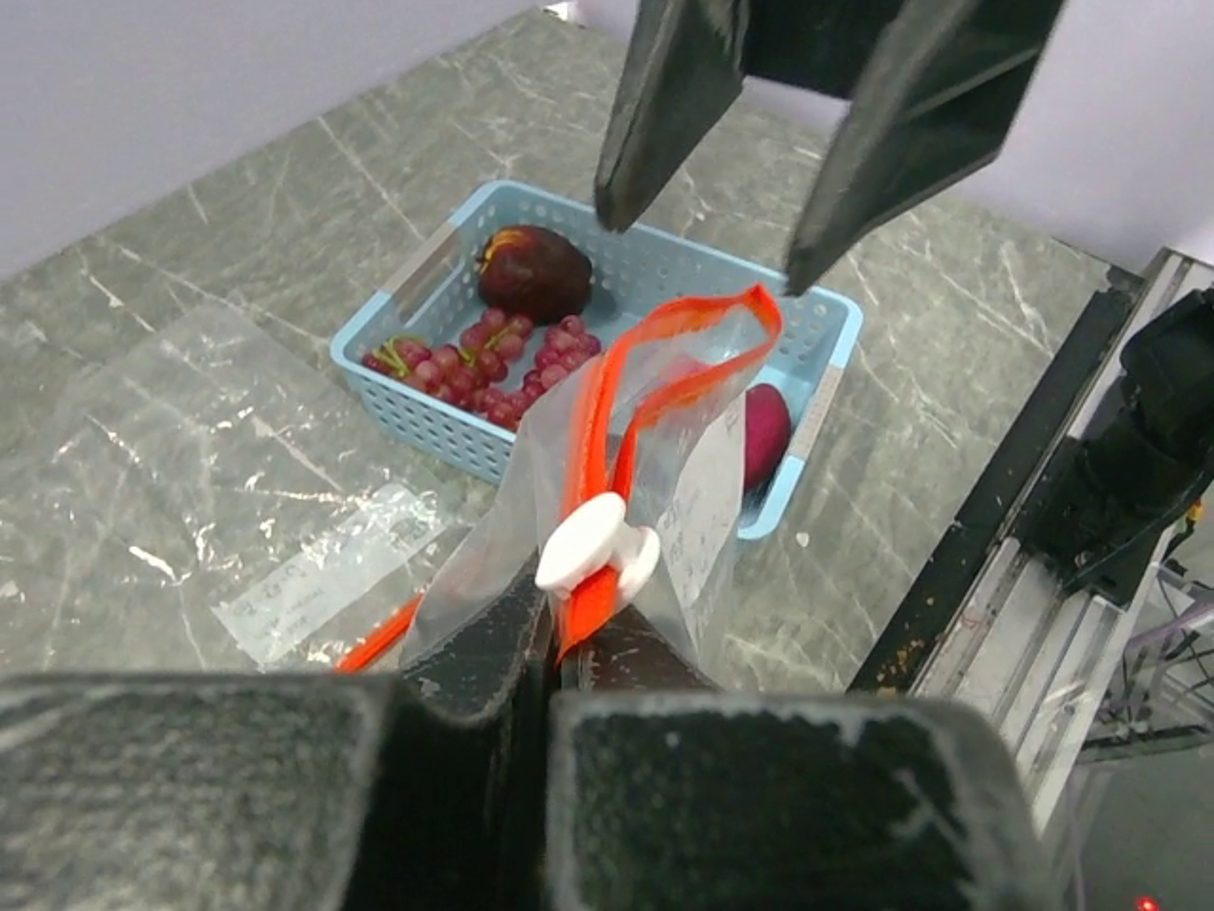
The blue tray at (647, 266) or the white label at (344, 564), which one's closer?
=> The white label
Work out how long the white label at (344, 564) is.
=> 13.5 cm
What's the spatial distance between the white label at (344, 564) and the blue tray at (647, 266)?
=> 30.2 cm
